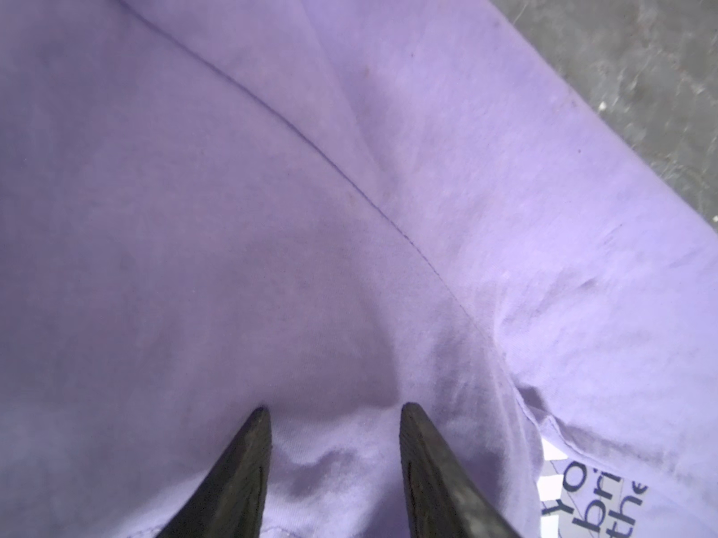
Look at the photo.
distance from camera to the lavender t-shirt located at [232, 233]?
0.091m

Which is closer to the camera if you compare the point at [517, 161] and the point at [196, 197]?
the point at [196, 197]

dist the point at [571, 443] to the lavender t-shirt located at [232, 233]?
0.158m

